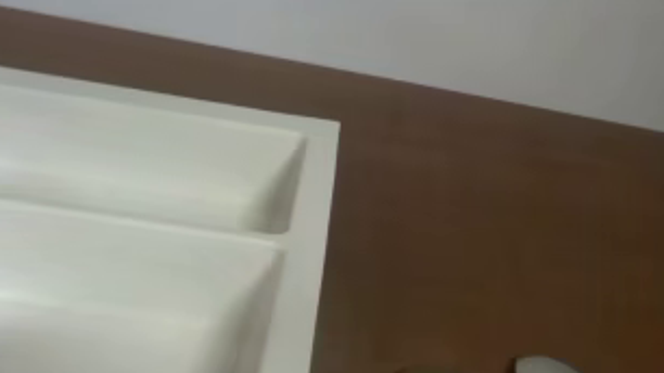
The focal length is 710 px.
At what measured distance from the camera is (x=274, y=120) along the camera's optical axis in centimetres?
41.5

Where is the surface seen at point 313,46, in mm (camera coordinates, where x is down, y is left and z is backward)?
(-123, 15, -617)

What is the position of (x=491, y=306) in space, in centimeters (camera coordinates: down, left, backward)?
(6.6, -8.9, -38.5)

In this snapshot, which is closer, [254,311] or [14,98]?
[254,311]

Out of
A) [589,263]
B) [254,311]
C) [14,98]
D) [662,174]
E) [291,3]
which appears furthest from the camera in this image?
[291,3]

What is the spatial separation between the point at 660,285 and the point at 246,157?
26.6 centimetres

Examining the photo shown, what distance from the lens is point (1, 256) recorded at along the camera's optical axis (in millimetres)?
335

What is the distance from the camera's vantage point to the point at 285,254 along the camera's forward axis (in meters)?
0.316

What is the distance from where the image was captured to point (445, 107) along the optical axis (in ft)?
1.952

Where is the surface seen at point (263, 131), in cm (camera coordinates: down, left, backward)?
(-3.2, 3.8, -40.6)

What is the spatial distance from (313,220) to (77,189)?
15.7 centimetres

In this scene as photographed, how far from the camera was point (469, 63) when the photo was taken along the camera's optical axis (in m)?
0.610

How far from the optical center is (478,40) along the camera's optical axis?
1.961ft

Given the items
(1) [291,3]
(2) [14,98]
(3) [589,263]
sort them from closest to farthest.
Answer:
(2) [14,98]
(3) [589,263]
(1) [291,3]

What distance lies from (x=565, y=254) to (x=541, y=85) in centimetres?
22.5

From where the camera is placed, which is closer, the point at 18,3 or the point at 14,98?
the point at 14,98

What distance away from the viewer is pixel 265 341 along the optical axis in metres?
0.274

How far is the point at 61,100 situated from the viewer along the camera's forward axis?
1.328ft

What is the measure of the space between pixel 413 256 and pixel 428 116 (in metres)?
0.192

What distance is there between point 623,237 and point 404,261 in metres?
0.166

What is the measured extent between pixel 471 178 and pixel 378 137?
0.079 metres

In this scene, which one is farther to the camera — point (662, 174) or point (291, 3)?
point (291, 3)

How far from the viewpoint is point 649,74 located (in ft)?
1.954
